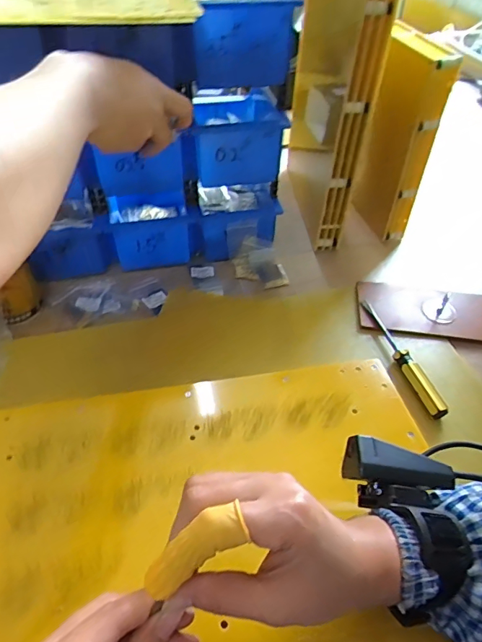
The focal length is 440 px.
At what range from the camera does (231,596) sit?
0.220 m

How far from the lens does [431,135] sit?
0.552 metres

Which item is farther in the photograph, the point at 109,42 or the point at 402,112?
the point at 402,112

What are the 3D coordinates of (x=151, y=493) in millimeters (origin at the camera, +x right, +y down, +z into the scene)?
(-68, 131, 336)

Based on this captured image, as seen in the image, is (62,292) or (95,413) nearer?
(95,413)

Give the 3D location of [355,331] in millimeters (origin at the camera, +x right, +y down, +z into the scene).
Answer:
(137, 13, 531)

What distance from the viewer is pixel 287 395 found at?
0.409 m

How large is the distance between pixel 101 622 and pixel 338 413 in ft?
0.824

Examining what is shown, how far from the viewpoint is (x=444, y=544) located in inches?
10.15

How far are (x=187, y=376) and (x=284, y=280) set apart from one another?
192 mm

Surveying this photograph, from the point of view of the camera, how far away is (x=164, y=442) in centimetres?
36.9

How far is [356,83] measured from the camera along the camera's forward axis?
0.481 m

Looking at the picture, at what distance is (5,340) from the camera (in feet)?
1.620

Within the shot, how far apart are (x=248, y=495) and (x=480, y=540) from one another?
149 millimetres

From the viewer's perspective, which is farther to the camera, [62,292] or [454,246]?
[454,246]

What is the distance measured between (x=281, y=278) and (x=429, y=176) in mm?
1231

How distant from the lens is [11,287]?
49.6 cm

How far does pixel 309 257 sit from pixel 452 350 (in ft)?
0.759

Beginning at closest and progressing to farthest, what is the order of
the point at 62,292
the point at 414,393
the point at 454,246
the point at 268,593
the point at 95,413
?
the point at 268,593, the point at 95,413, the point at 414,393, the point at 62,292, the point at 454,246

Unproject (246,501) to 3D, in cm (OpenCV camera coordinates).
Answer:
(0.3, 9.0, 22.1)

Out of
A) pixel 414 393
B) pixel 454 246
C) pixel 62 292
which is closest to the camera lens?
pixel 414 393

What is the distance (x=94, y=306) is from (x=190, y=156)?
0.694 feet

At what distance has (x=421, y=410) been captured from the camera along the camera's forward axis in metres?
0.456
